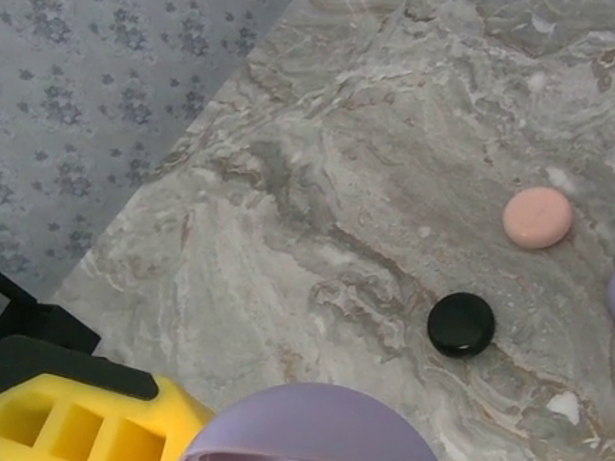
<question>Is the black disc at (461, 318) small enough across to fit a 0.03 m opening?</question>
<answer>Nope</answer>
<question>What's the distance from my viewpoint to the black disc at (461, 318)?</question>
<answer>It's 0.396 m away.</answer>
